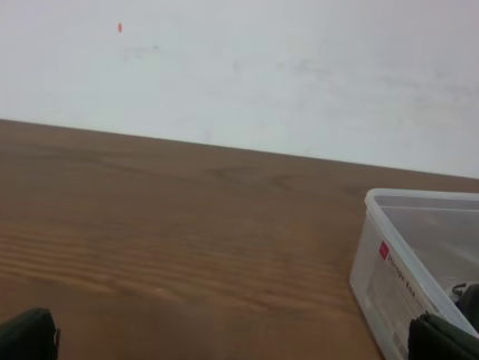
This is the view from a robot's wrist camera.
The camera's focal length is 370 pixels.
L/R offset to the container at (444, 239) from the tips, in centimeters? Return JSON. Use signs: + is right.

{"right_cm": 21.2}

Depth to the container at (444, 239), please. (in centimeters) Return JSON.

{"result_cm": 36.4}

